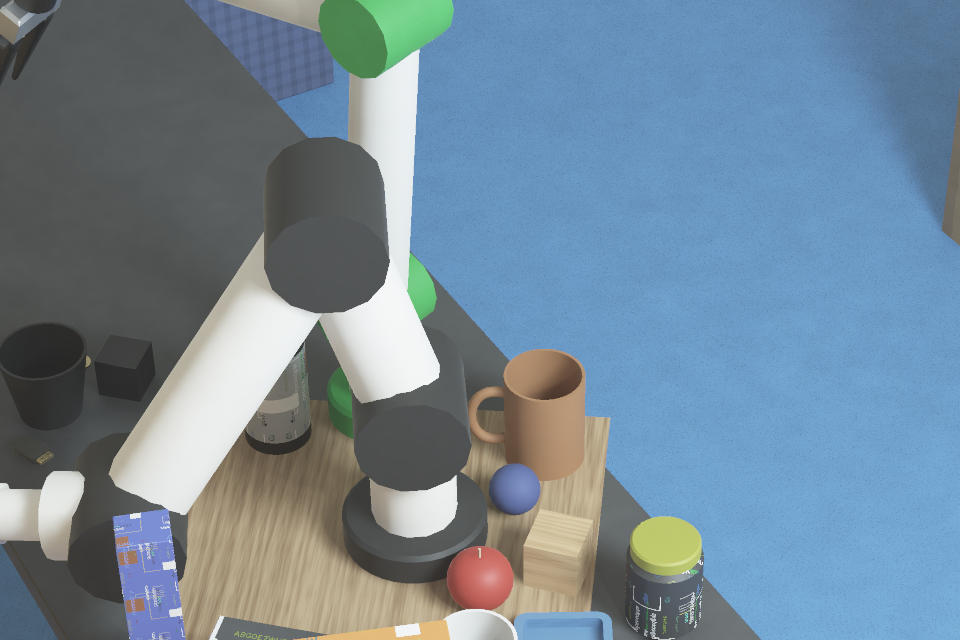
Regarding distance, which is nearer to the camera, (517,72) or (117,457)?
(117,457)

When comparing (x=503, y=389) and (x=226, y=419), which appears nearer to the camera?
(x=226, y=419)

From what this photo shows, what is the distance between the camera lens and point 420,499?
2.238 m

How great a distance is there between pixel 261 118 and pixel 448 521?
2.444ft

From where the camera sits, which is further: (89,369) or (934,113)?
(934,113)

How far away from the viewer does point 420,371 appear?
7.075 ft

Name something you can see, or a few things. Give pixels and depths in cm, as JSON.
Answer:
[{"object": "cup", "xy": [45, 373], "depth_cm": 247.6}, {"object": "ball", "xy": [514, 489], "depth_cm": 230.5}]

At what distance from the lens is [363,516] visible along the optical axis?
7.510 ft

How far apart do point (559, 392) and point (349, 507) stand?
0.799 ft

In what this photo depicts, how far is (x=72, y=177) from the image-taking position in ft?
9.088

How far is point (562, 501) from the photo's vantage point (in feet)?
7.712

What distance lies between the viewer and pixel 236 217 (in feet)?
8.881

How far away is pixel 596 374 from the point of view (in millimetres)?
3616

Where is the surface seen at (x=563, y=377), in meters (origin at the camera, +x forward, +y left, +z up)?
(2.381, -0.080, -0.055)

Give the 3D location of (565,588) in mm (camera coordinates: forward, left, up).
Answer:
(2250, -78, -244)

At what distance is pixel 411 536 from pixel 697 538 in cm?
27.0

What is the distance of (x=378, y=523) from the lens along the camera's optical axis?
2279 mm

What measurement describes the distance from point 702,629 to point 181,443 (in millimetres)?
496
